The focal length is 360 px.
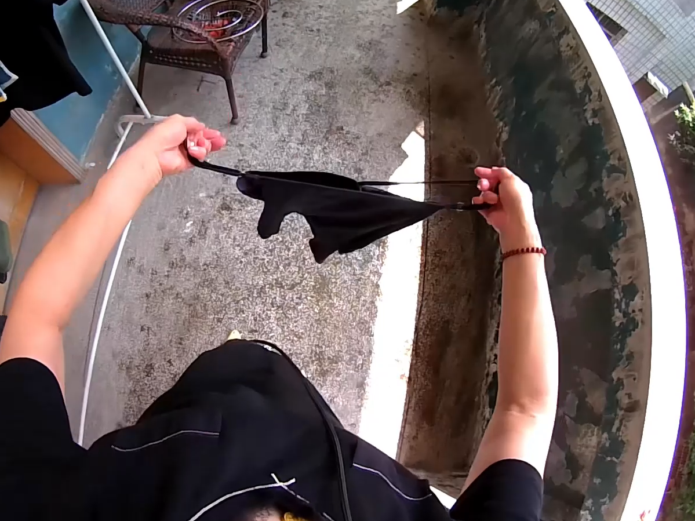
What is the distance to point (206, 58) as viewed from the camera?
3.865 feet

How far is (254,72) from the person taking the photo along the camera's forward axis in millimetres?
1639

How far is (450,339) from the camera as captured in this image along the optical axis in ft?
4.861

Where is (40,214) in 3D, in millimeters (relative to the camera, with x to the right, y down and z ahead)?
(-1443, -284, 1228)

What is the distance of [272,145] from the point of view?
1.531 meters

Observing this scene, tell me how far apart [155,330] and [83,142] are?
3.253 feet

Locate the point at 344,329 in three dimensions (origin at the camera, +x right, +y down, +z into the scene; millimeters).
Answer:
(-10, 272, 1397)

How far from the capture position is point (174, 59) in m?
1.187

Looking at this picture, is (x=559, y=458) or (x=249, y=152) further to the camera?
(x=249, y=152)

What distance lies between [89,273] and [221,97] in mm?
1558

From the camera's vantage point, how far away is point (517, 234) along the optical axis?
0.388m

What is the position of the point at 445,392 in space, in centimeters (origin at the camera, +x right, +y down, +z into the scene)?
(43.6, 55.5, 142.5)

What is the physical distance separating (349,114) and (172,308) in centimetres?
123.0

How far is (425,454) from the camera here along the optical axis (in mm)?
1312

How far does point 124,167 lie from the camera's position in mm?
300

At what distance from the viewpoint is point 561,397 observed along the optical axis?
890 millimetres

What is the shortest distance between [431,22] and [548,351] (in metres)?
2.488

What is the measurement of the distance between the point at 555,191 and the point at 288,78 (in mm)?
1360

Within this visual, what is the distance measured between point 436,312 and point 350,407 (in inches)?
21.18

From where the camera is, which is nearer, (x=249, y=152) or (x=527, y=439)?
(x=527, y=439)

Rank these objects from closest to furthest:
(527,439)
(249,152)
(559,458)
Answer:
(527,439), (559,458), (249,152)

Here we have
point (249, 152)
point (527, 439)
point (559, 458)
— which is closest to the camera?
point (527, 439)
